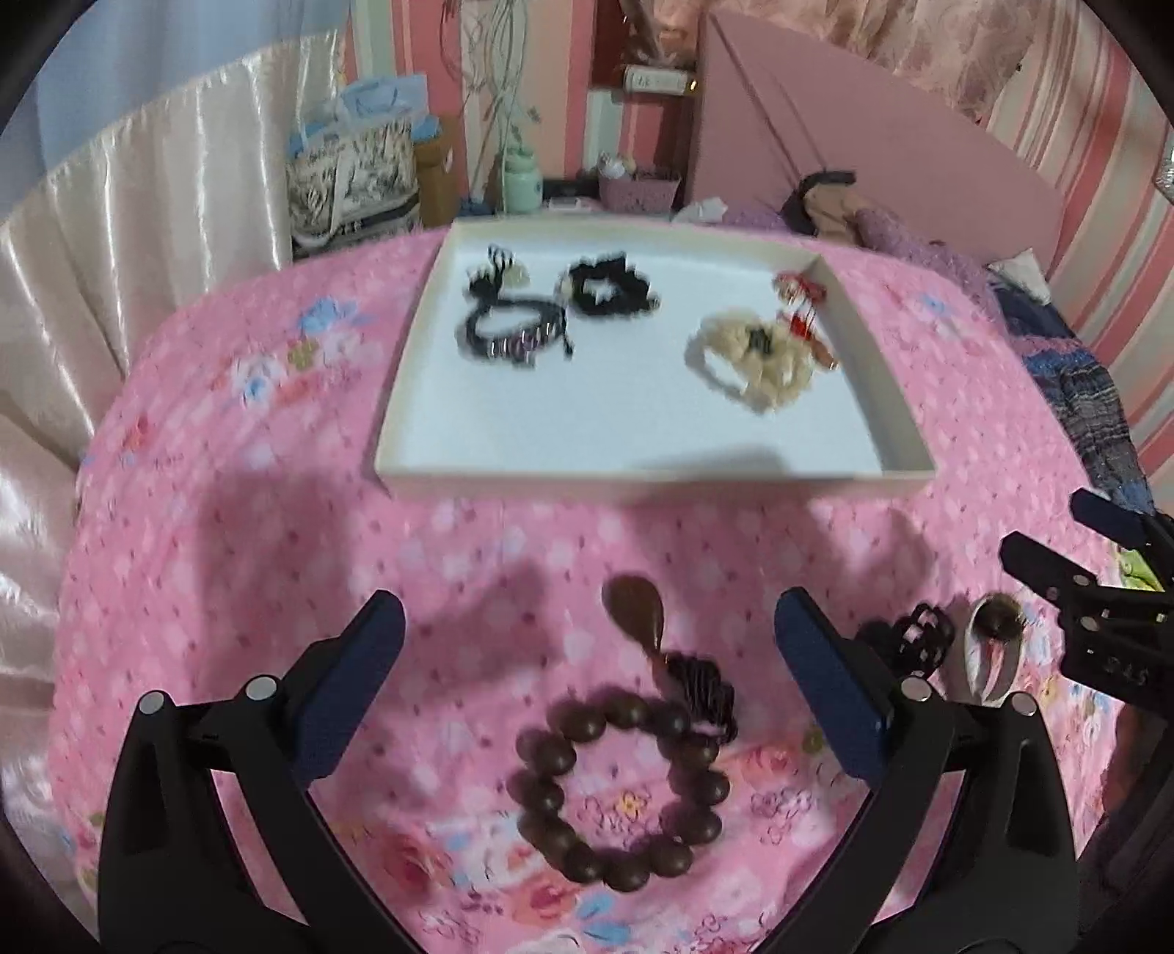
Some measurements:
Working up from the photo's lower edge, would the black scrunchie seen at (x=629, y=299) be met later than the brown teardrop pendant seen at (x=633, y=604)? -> yes
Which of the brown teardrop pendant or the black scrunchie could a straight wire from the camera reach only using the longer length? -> the black scrunchie
